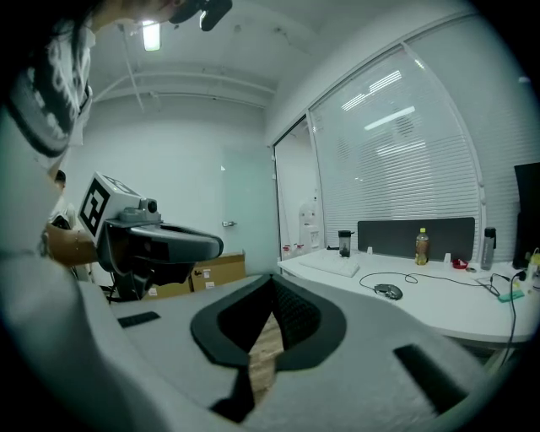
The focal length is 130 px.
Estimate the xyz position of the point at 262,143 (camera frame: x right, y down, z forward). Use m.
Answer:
(-0.160, -1.345, 2.270)

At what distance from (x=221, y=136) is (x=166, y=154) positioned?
3.219 ft

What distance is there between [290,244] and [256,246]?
0.747 m

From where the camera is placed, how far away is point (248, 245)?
78.08 inches

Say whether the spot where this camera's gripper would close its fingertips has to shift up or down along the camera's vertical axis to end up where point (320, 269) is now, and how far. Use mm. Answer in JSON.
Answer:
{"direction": "down", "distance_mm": 288}

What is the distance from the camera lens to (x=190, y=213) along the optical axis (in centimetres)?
173.7

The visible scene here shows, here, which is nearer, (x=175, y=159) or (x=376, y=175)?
(x=376, y=175)

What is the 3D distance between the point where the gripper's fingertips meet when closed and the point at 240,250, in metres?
1.975

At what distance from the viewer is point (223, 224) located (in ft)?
6.174

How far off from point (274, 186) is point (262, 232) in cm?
82.6

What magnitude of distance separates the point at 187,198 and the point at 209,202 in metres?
0.346

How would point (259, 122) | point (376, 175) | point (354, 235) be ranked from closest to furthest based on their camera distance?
point (376, 175) < point (354, 235) < point (259, 122)

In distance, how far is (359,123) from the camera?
83.4cm

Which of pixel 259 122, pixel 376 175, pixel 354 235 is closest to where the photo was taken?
pixel 376 175

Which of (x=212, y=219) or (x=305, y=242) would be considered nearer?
(x=212, y=219)

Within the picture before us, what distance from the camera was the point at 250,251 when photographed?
1.983 meters

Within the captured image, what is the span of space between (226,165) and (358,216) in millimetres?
1967

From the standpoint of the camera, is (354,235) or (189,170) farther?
(189,170)

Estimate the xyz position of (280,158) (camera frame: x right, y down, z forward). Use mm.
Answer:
(174, -1004, 2232)

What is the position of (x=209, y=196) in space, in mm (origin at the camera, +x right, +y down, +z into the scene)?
(-958, -254, 1855)

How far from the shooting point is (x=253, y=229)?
2030 millimetres

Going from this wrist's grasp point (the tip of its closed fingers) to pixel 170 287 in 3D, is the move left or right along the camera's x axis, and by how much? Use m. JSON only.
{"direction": "left", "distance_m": 1.196}

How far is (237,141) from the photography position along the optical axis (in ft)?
6.800

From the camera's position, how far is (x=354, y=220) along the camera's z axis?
3.141 feet

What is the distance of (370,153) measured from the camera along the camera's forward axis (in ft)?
2.612

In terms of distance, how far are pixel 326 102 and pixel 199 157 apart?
195.4 cm

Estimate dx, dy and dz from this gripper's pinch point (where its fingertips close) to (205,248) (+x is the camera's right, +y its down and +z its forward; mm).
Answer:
(-63, -14, 17)
